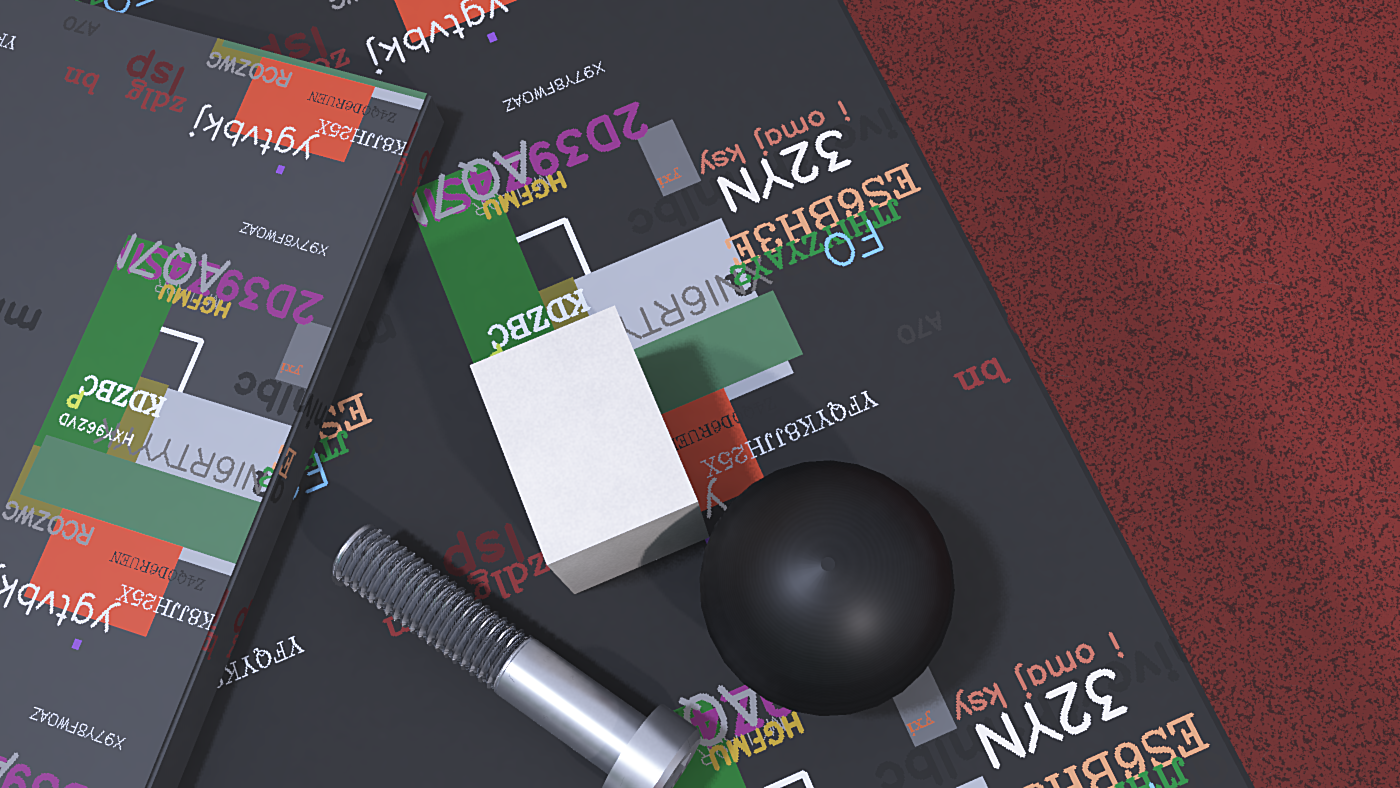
- I want to know how far pixel [973, 144] is from the ball at [827, 588].
- Approx. 90.1 centimeters
- Please tell me the depth of the ball at [827, 588] as seen from the camera.
- Approx. 30.4 centimeters
- Camera-to-block at [589, 451] range?
- Approx. 33.2 centimeters
- If you measured from the camera, would pixel [1128, 190] or the bolt at [518, 666] be closer?
- The bolt at [518, 666]
